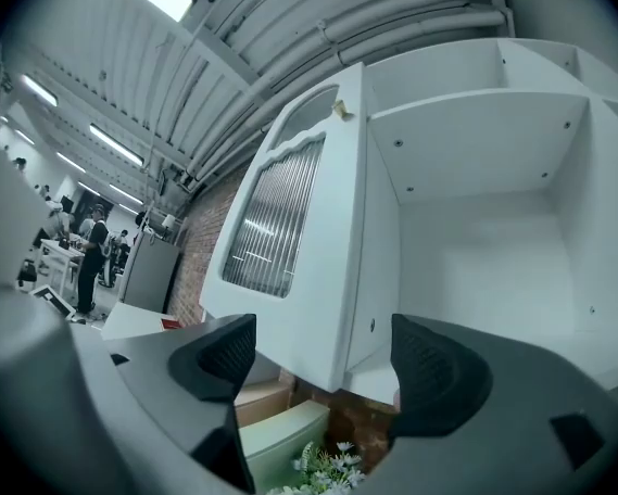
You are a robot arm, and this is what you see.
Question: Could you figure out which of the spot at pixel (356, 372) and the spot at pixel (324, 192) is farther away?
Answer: spot at pixel (324, 192)

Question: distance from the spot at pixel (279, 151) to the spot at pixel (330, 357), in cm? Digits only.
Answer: 33.6

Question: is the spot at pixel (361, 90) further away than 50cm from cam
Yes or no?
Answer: No.

